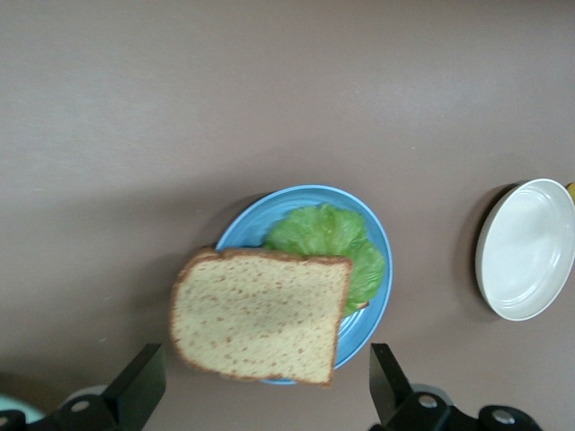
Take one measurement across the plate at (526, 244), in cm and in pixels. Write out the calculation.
True span ≈ 19.1 cm
Opposite edges: (525, 183), (525, 319)
Span in the image = 319 - 183 = 136 px
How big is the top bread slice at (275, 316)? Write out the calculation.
True span ≈ 14.3 cm
Opposite edges: (171, 306), (339, 323)
Span in the image = √((339 - 171)² + (323 - 306)²) = 169 px
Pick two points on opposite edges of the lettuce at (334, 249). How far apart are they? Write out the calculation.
True span ≈ 11.6 cm
Opposite edges: (291, 212), (378, 287)
Span in the image = √((378 - 291)² + (287 - 212)²) = 115 px
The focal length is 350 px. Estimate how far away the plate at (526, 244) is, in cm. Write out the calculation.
Depth = focal length · true span / span in the image = 350 · 19.1 / 136 = 49.2 cm
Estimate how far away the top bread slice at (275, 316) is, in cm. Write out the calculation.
Depth = focal length · true span / span in the image = 350 · 14.3 / 169 = 29.6 cm
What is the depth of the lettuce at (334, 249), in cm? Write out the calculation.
Depth = focal length · true span / span in the image = 350 · 11.6 / 115 = 35.3 cm
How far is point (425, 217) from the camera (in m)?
0.419
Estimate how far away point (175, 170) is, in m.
0.299
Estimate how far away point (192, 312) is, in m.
0.287
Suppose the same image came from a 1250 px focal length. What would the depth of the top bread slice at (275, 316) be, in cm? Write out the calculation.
Depth = focal length · true span / span in the image = 1250 · 14.3 / 169 = 105.8 cm
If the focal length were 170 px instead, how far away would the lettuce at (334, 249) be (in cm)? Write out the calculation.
Depth = focal length · true span / span in the image = 170 · 11.6 / 115 = 17.1 cm
